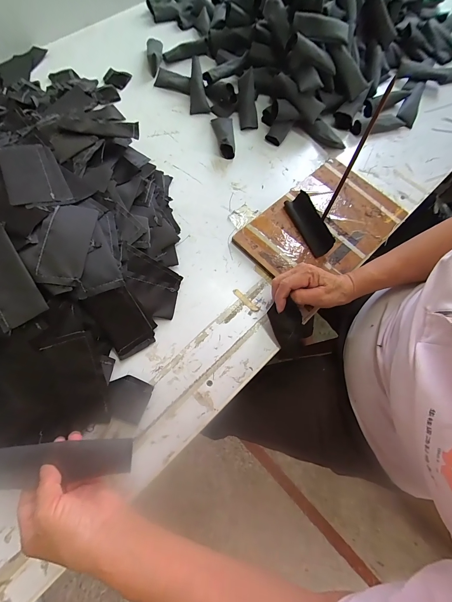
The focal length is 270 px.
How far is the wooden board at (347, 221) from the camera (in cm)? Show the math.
Endpoints: (269, 275), (377, 189)
True size ≈ 24.2 cm
Size in pixels = √((377 − 269)² + (275 − 189)²) = 138 px
Distance from the camera = focal length × true size / size in pixels = 270 × 24.2 / 138 = 47.3 cm
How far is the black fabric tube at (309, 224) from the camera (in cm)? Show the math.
Endpoints: (294, 199), (327, 253)
True size ≈ 10.6 cm
Size in pixels = √((327 − 294)² + (253 − 199)²) = 63 px
Distance from the camera = focal length × true size / size in pixels = 270 × 10.6 / 63 = 45.4 cm
